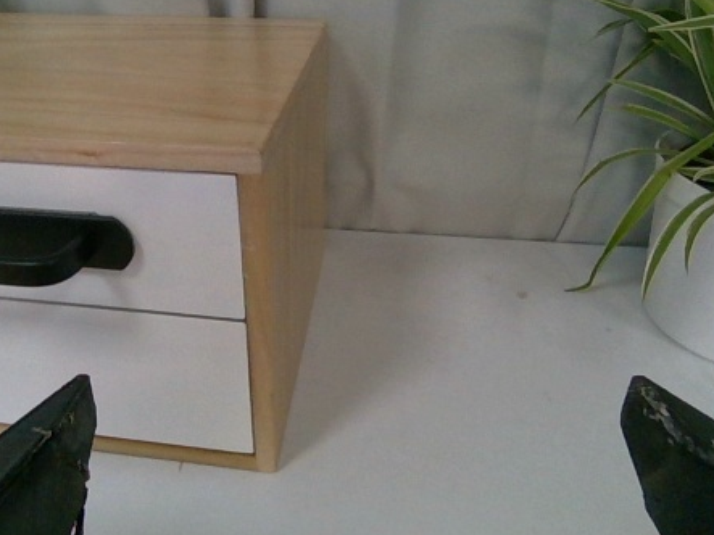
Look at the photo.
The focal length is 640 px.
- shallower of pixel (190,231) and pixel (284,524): Pixel (190,231)
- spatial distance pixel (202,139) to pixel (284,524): 0.22 m
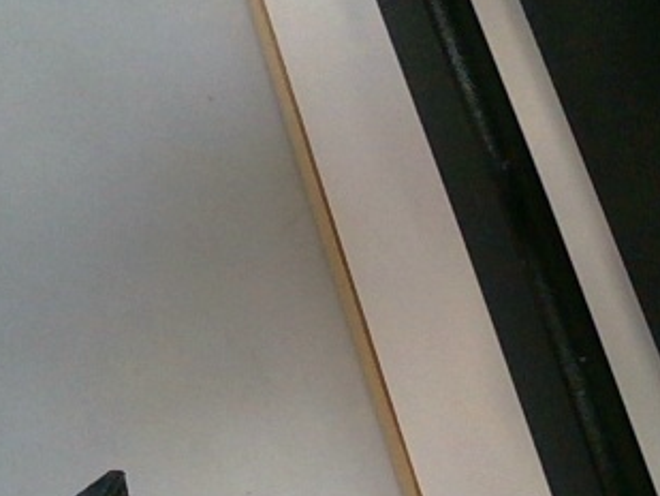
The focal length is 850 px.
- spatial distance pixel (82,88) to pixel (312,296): 0.10 m
